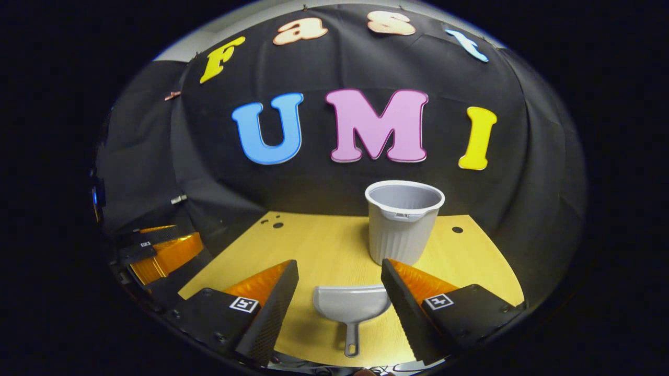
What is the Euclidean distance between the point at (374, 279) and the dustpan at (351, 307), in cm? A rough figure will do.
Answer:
12 centimeters.
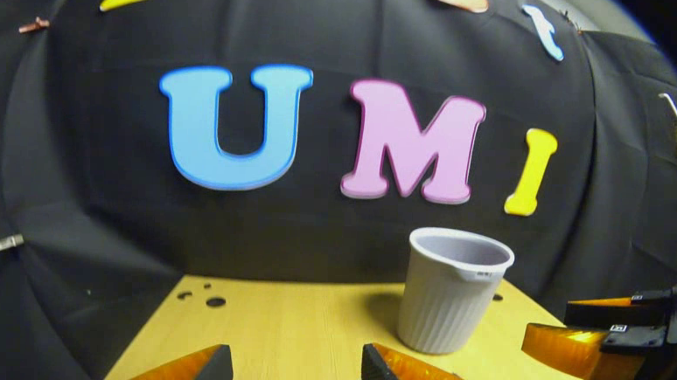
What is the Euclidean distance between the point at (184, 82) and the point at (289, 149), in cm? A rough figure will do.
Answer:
24 centimeters.
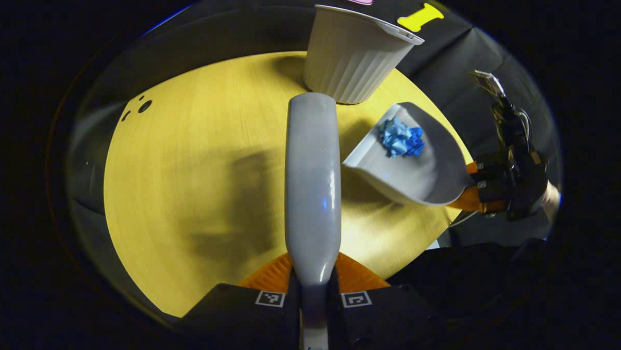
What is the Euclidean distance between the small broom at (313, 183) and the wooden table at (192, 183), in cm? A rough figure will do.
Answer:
17 centimeters.
